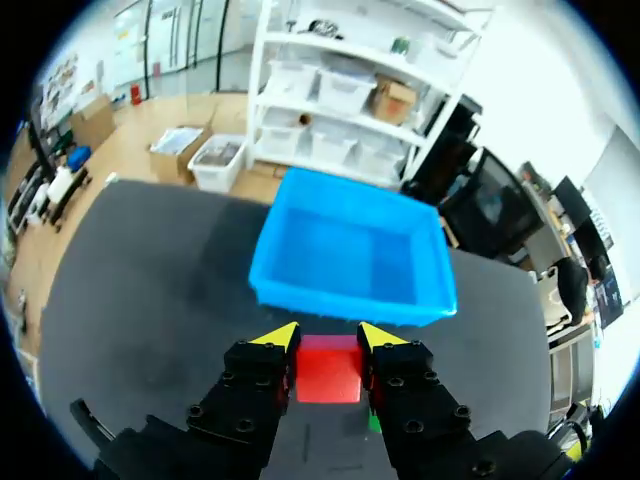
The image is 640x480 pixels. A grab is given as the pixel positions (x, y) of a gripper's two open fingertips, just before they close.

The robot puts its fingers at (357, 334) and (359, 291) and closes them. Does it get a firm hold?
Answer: Yes

